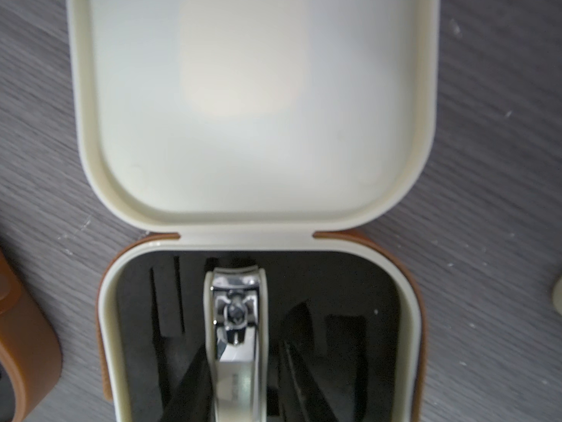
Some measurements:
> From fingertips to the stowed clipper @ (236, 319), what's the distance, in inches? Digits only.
0.9
